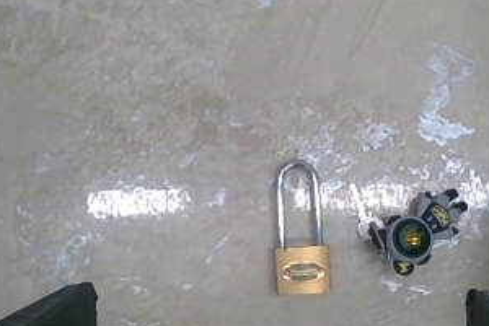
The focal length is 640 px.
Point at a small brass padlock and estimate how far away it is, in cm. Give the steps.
Location: (300, 268)
Edges: (303, 160), (303, 294)
Apparent span = 294 - 160 = 134 px
True span ≈ 7.5 cm
Depth = focal length * true span / apparent span = 640 * 7.5 / 134 = 35.8 cm
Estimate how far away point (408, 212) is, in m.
0.366
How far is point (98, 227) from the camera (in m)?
0.345
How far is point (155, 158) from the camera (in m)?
0.351
